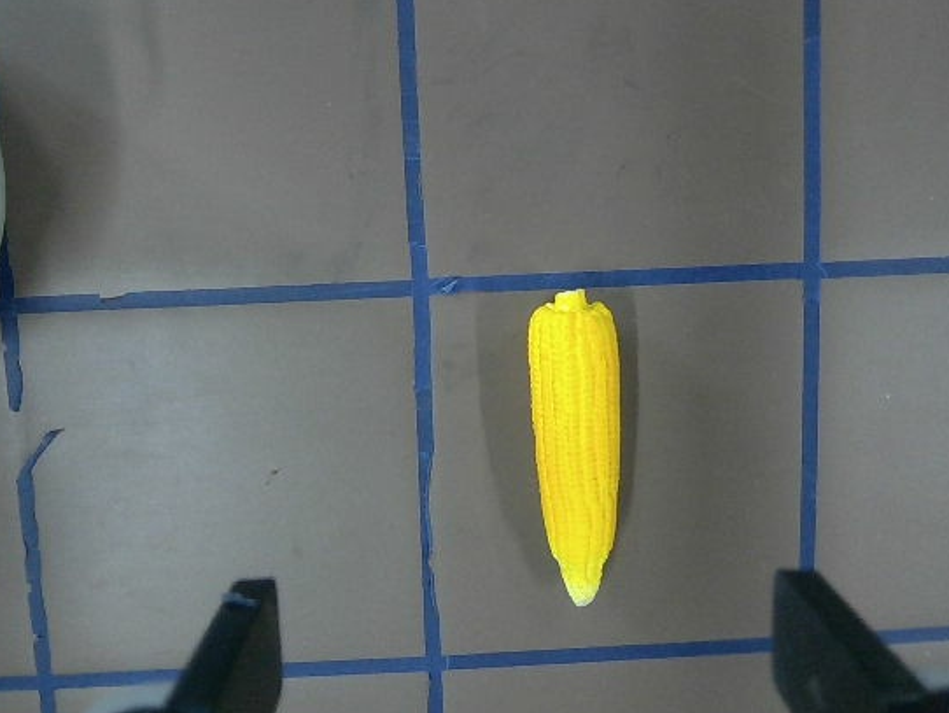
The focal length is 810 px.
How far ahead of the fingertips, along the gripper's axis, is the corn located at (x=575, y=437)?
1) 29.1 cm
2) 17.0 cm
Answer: 1
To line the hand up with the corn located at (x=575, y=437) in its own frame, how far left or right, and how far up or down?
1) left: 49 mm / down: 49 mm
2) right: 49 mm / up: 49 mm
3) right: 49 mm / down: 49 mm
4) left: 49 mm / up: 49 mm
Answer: 3
